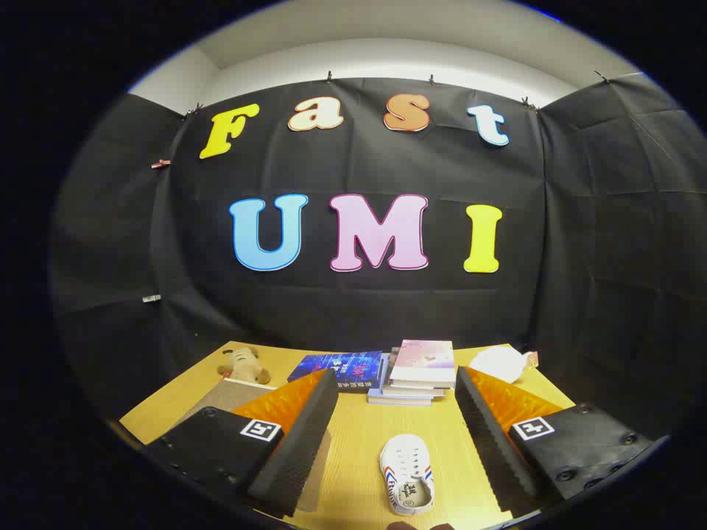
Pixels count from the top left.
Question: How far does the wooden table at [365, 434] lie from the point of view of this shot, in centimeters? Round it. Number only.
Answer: 41

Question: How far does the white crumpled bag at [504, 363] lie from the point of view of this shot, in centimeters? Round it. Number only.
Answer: 48

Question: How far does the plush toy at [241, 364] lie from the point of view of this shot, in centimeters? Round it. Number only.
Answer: 65

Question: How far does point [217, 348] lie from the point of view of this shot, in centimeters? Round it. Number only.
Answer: 102

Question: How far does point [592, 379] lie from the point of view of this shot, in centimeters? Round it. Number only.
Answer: 50

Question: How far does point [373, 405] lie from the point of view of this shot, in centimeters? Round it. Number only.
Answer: 52

